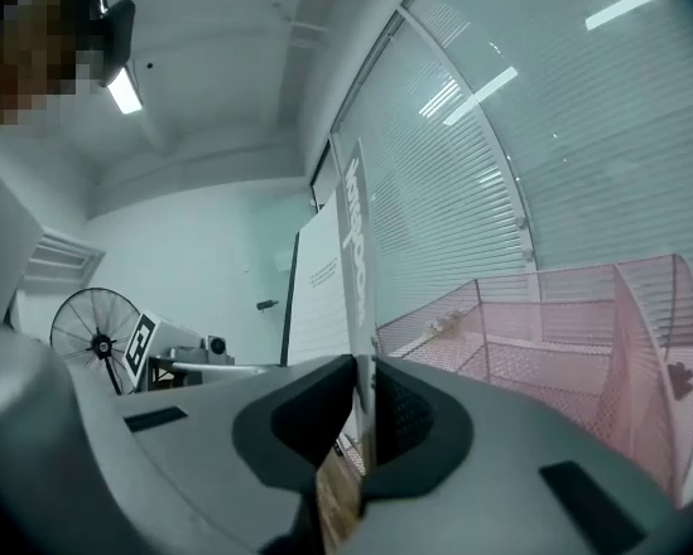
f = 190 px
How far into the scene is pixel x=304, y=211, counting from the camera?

Around 221.6 cm.

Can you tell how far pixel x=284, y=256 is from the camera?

Around 211.0 cm.

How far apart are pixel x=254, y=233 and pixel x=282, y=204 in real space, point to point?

Around 47.7 cm.

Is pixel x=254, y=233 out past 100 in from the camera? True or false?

False.

